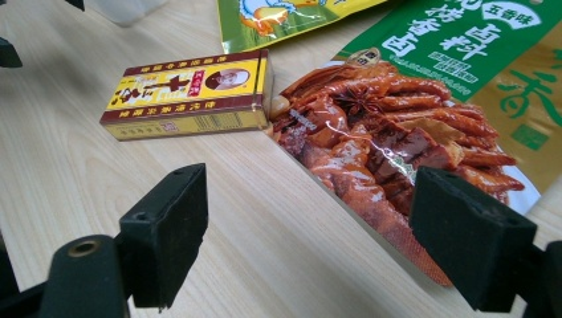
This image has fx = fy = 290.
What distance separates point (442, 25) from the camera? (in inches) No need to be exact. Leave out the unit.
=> 9
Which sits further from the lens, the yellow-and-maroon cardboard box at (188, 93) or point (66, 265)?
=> yellow-and-maroon cardboard box at (188, 93)
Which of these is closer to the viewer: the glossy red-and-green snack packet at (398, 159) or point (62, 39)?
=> glossy red-and-green snack packet at (398, 159)
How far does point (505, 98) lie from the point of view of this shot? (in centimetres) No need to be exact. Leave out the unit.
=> 17
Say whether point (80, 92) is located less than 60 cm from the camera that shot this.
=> yes
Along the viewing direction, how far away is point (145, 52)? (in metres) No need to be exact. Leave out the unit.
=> 0.29
